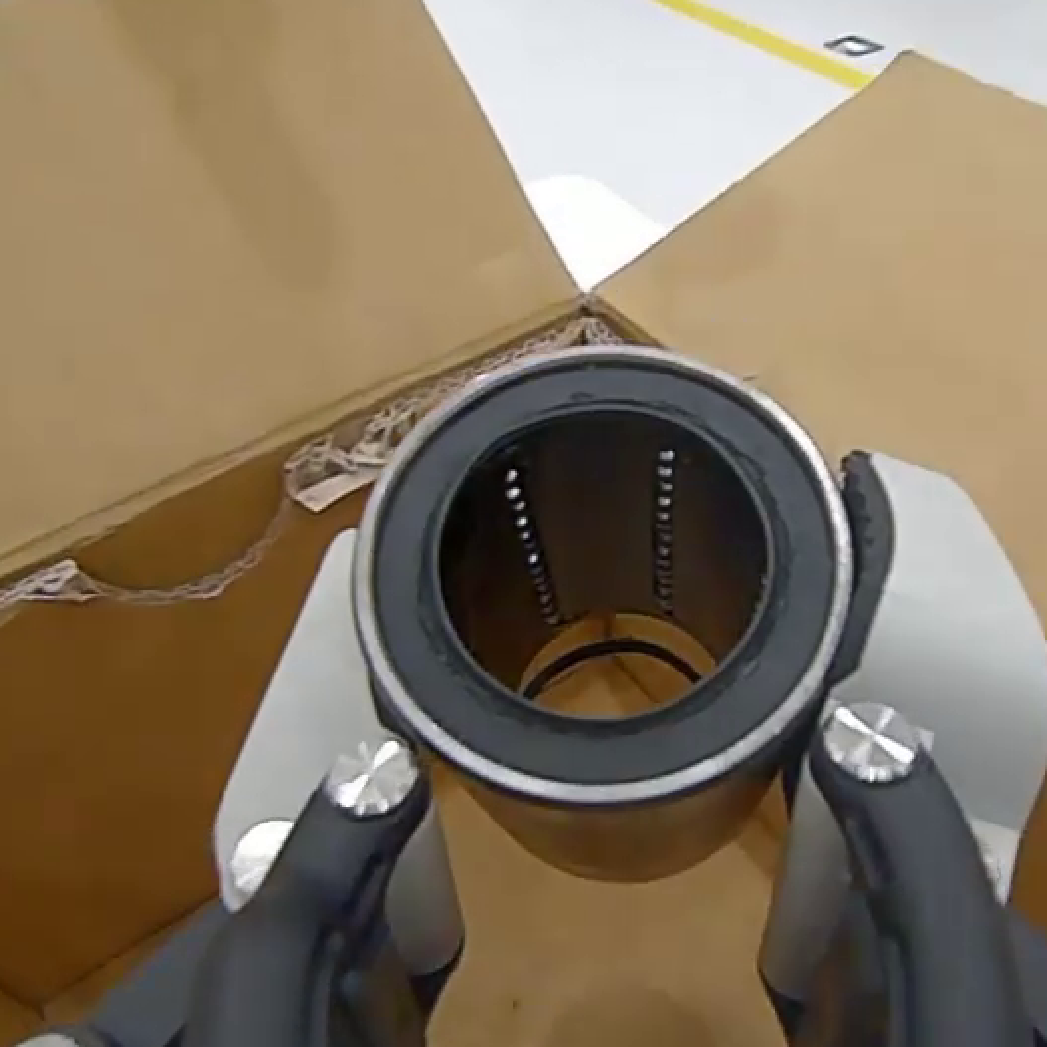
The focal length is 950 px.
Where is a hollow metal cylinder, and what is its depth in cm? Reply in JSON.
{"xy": [604, 573], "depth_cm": 12.3}
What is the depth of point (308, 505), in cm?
22.1
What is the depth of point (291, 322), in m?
0.221
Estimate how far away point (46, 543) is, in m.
0.197
